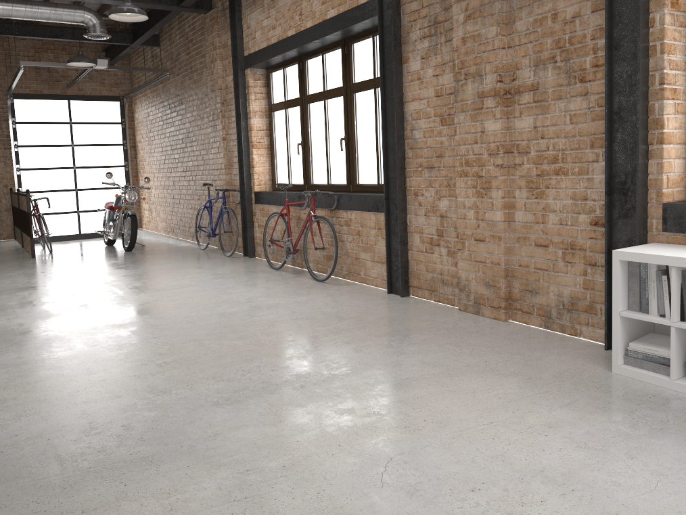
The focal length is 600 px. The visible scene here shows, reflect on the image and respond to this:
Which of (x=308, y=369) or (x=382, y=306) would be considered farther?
(x=382, y=306)

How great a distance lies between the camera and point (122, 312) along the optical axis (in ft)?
17.5

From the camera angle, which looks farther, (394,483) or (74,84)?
(74,84)

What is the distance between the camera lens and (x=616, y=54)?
346cm

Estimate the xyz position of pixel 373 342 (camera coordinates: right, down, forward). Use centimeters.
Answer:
(21, 57, 412)

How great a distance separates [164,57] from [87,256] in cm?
403

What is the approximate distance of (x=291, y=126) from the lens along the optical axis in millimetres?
7594

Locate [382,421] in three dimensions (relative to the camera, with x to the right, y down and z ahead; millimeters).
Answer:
(185, 766, 2854)

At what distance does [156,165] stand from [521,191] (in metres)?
9.37

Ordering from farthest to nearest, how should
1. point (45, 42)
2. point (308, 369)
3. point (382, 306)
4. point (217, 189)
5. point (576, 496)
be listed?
point (45, 42) → point (217, 189) → point (382, 306) → point (308, 369) → point (576, 496)

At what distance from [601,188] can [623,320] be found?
2.91 ft

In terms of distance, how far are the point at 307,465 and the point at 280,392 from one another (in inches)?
32.8

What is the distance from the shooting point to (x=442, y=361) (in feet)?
12.0

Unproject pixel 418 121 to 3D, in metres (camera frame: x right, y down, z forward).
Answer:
(0.65, -1.17, 5.10)

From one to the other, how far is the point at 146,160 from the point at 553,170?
1041 cm

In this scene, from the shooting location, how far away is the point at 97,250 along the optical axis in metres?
10.4

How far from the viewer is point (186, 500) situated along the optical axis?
225cm

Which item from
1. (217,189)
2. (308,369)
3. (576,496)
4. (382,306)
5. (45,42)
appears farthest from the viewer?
(45,42)

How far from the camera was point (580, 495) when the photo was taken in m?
2.17

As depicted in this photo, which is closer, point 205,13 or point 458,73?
point 458,73

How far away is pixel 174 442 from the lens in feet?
8.92

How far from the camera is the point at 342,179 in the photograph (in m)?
6.73

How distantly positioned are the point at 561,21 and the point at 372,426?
2813 millimetres
